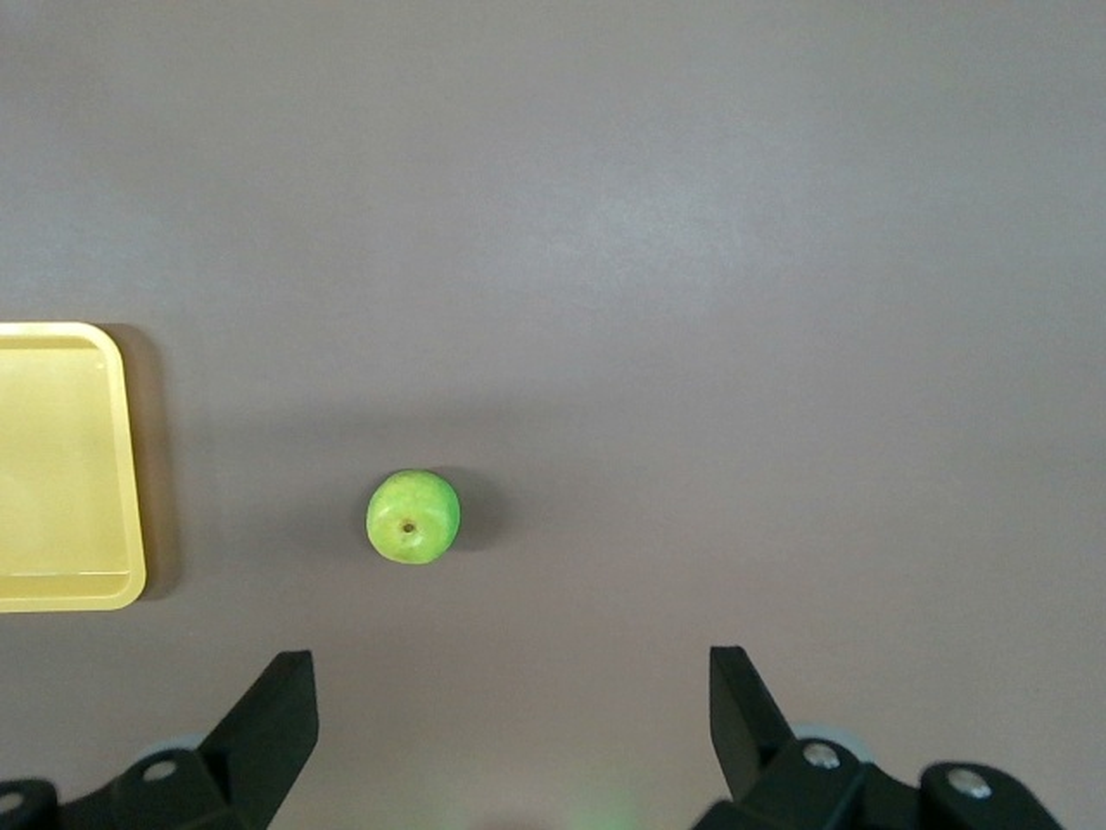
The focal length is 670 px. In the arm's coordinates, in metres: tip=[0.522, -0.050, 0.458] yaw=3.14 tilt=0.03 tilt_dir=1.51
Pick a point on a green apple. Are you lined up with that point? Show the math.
Green apple: pixel (412, 519)
Going straight down, the gripper lands at: (541, 408)
Error right in the picture ≈ -0.110 m
Error up in the picture ≈ -0.084 m
Picture right, in the arm's axes = (cos(yaw), sin(yaw)) = (cos(3.14), sin(3.14)) = (-1.000, 0.002)
Picture up, in the arm's axes = (-sin(yaw), cos(yaw)) = (-0.002, -1.000)
Move = error right * picture right + error up * picture up = -0.110 * (-1.000, 0.002) + (-0.084) * (-0.002, -1.000) = (0.110, 0.084) m
Goal = tip + move = (0.522, -0.050) + (0.110, 0.084) = (0.632, 0.034) m
Distance to move = sqrt(0.110^2 + 0.084^2) = 0.138 m
Lined up (within 0.02 m)? 0.138 >= 0.02, so no
